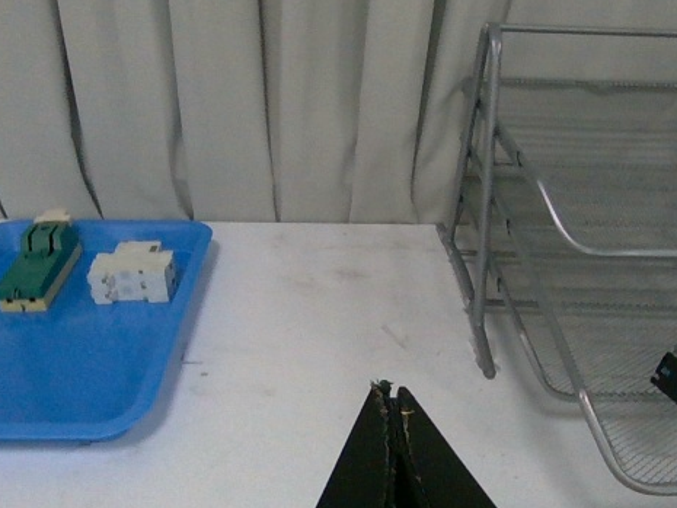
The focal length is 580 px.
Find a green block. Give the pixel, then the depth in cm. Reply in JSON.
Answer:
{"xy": [38, 268], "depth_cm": 57.1}

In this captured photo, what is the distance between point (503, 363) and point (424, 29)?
1.115ft

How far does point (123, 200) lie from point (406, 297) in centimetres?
36.3

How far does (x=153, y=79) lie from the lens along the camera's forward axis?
61.8 cm

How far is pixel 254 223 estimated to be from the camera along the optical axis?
2.399 ft

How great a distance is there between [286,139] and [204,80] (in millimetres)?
108

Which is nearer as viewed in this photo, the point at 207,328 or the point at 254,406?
the point at 254,406

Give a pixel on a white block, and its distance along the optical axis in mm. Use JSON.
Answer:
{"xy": [130, 274], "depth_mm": 554}

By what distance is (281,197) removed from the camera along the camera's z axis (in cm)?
70.8

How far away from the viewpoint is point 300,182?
2.286ft

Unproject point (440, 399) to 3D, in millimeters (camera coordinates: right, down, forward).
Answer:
(83, 118, 472)

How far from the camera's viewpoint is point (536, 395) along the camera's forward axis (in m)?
0.478

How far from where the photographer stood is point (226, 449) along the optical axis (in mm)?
425

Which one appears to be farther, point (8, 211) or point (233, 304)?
point (8, 211)

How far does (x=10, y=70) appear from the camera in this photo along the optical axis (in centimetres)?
61.4

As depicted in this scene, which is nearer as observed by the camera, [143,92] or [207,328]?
[207,328]

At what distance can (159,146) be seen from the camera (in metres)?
0.660

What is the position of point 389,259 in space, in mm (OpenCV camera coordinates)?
(58, 7, 662)

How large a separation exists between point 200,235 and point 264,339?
173 millimetres
